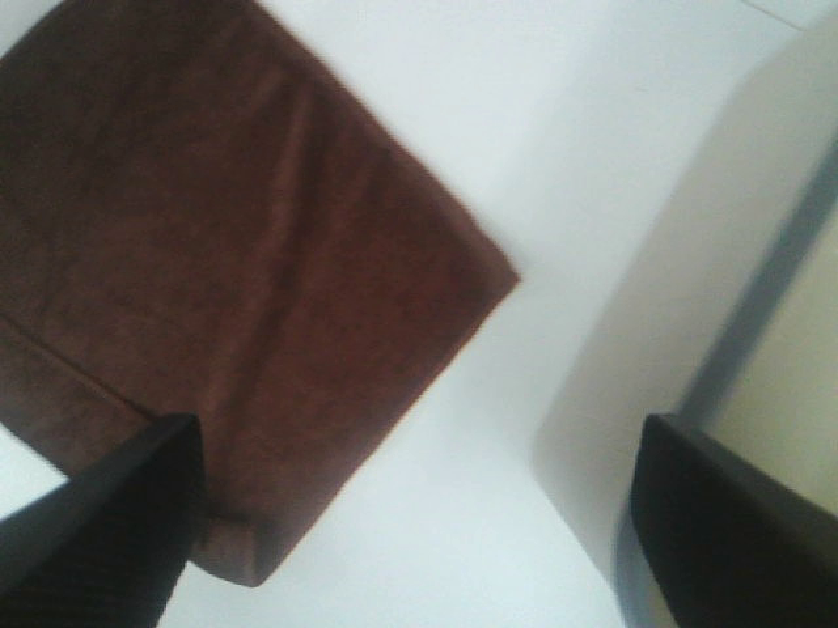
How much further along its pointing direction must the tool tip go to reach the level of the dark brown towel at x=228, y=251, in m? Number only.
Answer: 0.253
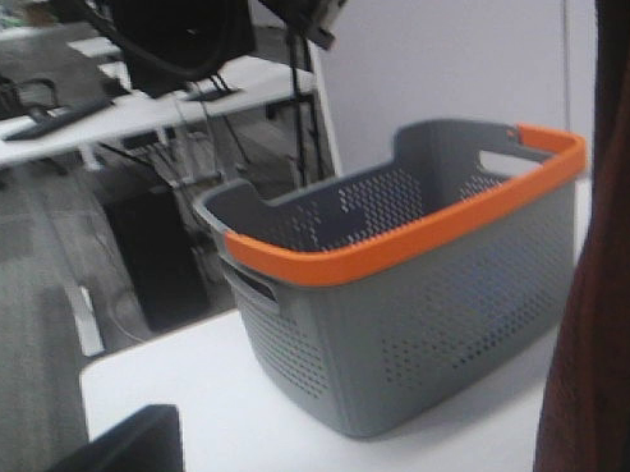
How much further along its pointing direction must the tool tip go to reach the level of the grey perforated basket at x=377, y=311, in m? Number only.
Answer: 0.288
